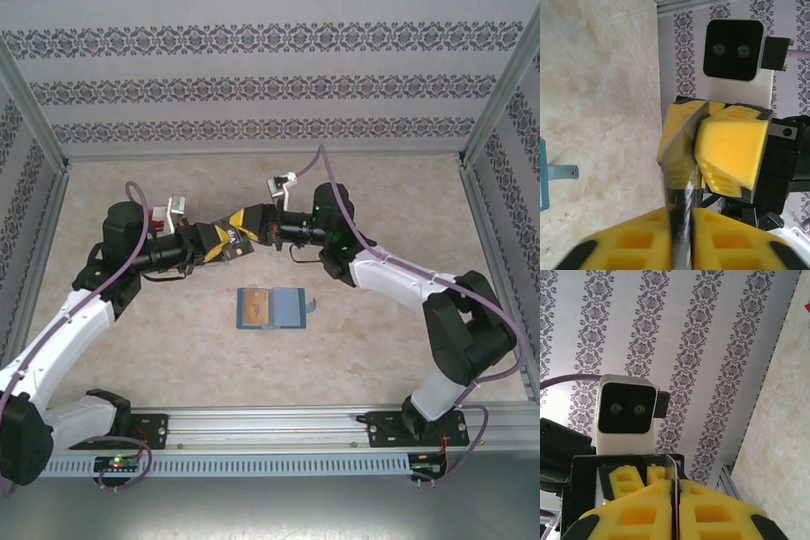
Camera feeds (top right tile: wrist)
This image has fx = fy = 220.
Which one's further back, the surface at (638,47) or the surface at (744,60)? The surface at (638,47) is further away.
I need to know which of the surface at (591,70) and the surface at (611,39) is farther from the camera. It would be the surface at (611,39).
Find which of the surface at (602,159) and the surface at (686,63) lies farther from the camera. The surface at (686,63) is the more distant one.
